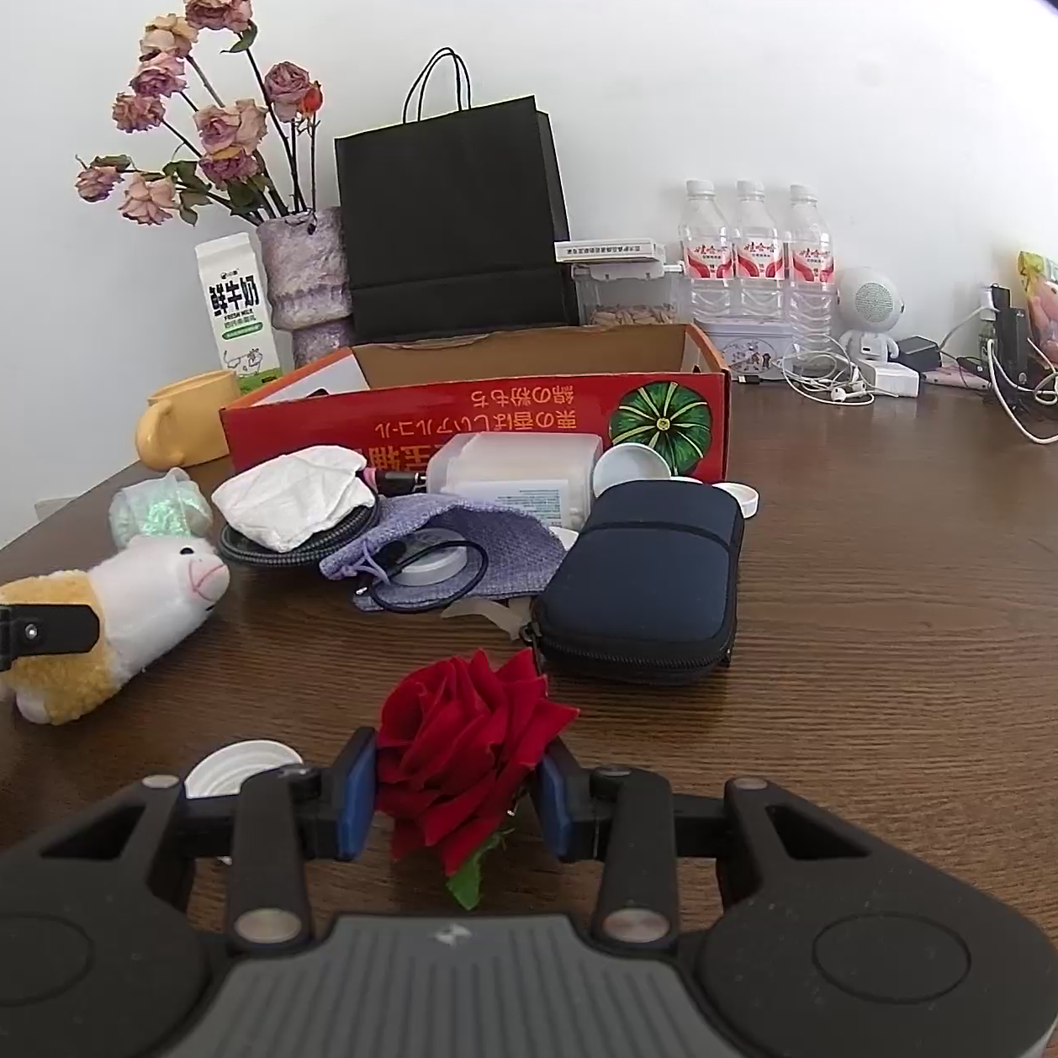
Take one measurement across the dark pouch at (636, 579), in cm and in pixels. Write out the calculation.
True span ~ 6.8 cm
Edges: (556, 571), (736, 589)
Span in the image = sqrt((736 - 556)**2 + (589 - 571)**2) = 181 px
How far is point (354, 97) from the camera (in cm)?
63.2
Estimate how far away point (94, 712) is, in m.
0.24
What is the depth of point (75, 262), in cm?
86.9
